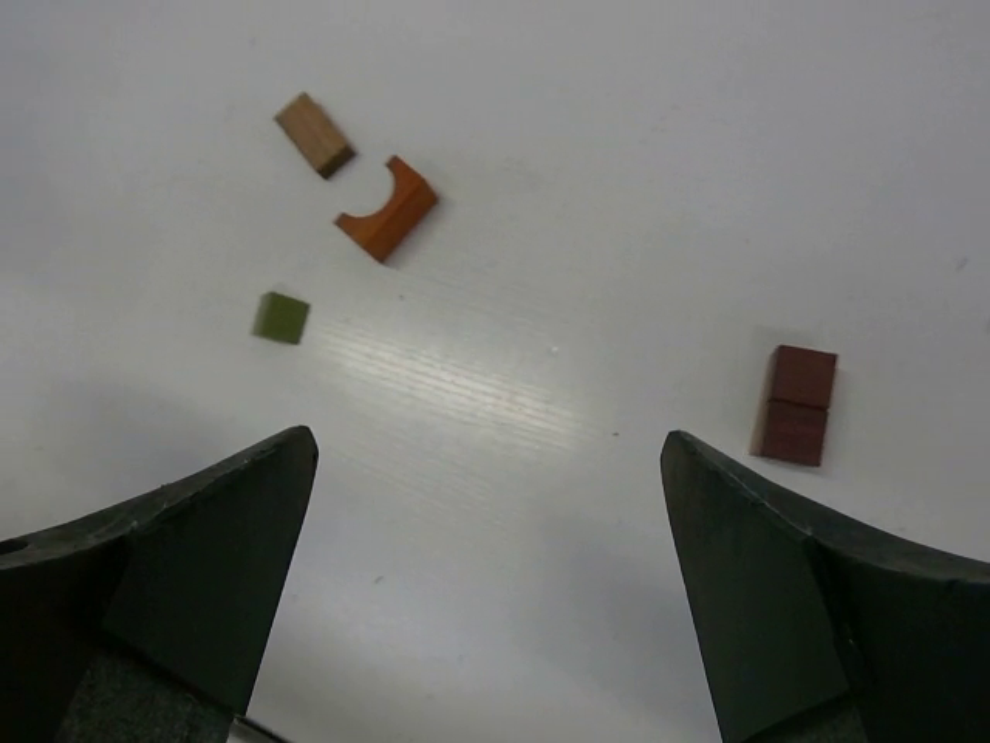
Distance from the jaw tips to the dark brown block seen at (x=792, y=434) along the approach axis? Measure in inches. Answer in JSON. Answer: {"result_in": 3.8}
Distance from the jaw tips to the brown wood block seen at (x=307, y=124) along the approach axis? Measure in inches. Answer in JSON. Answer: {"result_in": 12.6}
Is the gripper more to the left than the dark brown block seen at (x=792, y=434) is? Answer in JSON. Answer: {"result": true}
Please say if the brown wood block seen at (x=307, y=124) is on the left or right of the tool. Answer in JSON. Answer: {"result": "left"}
